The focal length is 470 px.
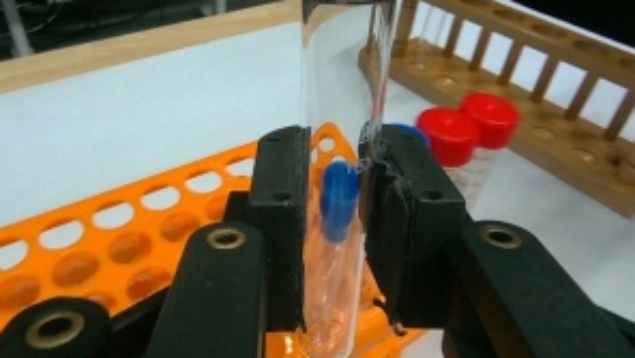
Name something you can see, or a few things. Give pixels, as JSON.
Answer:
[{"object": "glass tube", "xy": [346, 108]}]

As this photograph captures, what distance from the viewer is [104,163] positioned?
0.302 meters

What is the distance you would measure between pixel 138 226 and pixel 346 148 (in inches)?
6.08

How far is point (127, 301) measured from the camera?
17.6 cm

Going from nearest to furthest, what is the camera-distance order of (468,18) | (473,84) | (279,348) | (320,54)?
1. (320,54)
2. (279,348)
3. (468,18)
4. (473,84)

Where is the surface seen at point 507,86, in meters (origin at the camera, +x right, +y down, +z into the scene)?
(0.160, -0.079, 0.400)

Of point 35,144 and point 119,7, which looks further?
point 119,7

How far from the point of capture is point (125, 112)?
345 mm

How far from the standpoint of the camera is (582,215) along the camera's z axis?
0.312 meters

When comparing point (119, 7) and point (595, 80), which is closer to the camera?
point (595, 80)

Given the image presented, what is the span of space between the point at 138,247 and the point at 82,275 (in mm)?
24

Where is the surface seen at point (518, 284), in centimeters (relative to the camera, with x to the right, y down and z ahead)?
(2.6, 1.4, 6.3)

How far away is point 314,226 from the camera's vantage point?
8.7 cm

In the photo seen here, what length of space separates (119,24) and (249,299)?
202.7cm

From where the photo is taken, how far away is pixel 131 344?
0.065 m

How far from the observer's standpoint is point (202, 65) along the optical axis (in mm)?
410

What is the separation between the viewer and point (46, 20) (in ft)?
5.687

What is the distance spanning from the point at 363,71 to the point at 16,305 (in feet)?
0.582
